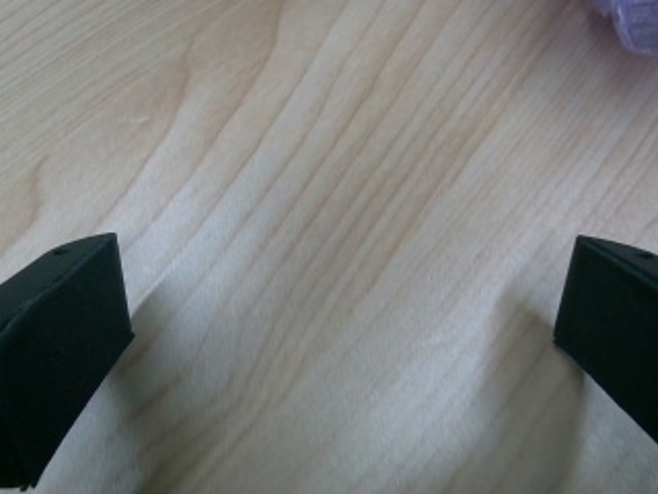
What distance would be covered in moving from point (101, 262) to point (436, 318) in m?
0.068

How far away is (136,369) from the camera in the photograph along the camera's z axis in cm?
9.1

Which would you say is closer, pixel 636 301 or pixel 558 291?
pixel 636 301

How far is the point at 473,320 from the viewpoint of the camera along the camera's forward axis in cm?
9.9

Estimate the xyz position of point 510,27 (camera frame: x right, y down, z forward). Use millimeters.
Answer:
(55, -66, 137)

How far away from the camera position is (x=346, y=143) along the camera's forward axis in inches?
4.58

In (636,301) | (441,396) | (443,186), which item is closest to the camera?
(636,301)

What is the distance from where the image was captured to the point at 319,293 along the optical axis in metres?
0.099

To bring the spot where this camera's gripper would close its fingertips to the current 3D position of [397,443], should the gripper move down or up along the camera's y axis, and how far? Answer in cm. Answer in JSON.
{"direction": "down", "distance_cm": 3.1}

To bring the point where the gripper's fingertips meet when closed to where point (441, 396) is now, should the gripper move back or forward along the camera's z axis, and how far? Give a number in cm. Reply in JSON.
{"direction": "back", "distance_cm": 2.2}

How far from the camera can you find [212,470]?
0.084 meters

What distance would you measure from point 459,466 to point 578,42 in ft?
0.406

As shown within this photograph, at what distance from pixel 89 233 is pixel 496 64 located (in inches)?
4.68

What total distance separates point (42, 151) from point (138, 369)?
6.4cm

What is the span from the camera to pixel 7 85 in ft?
0.392

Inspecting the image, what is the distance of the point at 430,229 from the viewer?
4.22 inches

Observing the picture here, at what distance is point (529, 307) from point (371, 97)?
0.220 ft

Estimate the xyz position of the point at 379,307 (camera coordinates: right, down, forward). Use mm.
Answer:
(11, 13, 99)

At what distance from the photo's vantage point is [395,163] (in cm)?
11.4

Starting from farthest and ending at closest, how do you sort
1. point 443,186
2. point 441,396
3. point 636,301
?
point 443,186, point 441,396, point 636,301

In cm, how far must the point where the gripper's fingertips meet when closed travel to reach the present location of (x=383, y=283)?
1.5

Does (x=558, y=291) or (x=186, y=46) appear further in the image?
(x=186, y=46)

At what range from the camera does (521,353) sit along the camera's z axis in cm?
9.6

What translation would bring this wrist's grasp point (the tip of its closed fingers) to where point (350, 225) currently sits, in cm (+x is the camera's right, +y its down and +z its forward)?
(0.2, -1.3, -0.7)

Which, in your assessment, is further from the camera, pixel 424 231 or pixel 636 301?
pixel 424 231

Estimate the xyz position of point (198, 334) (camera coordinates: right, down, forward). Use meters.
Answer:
(-0.028, 0.019, 0.094)

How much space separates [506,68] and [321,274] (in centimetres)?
8.2
